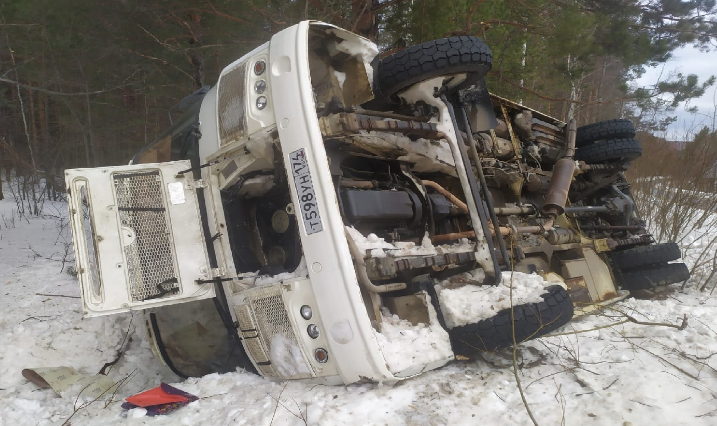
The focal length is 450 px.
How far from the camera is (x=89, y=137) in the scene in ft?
35.4

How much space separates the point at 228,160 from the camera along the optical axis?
2830 millimetres

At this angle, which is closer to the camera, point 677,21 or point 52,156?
point 677,21

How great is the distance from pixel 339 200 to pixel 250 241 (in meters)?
0.83

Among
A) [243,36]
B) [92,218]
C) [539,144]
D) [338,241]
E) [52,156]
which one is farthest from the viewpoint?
[52,156]

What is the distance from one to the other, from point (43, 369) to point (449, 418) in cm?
260

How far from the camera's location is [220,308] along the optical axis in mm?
2850

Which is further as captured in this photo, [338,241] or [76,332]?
[76,332]

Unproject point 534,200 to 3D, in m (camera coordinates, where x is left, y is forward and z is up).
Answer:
(-1.85, 4.75, 0.13)

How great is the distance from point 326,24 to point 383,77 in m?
0.54

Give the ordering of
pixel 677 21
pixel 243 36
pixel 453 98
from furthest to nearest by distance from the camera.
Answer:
pixel 677 21 → pixel 243 36 → pixel 453 98

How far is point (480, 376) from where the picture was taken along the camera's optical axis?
2584mm

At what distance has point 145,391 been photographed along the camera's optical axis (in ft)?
8.29

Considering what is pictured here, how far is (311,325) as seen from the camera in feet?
7.65

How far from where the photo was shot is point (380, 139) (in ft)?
9.59

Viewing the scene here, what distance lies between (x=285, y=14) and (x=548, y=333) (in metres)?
5.03

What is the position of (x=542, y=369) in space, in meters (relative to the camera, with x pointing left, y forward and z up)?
(-1.08, 2.66, -0.92)

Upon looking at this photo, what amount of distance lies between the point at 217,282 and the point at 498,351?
179cm

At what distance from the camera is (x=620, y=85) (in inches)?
348

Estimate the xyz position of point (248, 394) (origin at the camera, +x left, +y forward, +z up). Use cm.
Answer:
(60, 246, -99)

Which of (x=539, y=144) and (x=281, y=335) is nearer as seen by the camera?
(x=281, y=335)

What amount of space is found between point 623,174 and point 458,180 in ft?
10.3

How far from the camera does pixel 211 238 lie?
9.33 ft
